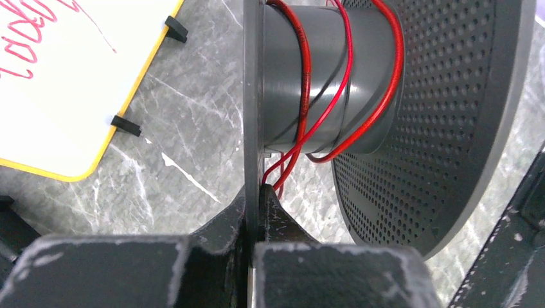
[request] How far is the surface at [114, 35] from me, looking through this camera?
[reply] The depth is 12.6 in.
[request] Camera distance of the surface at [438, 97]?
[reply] Close to 4.2 in.
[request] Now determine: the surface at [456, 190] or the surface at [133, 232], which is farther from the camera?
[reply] The surface at [133, 232].
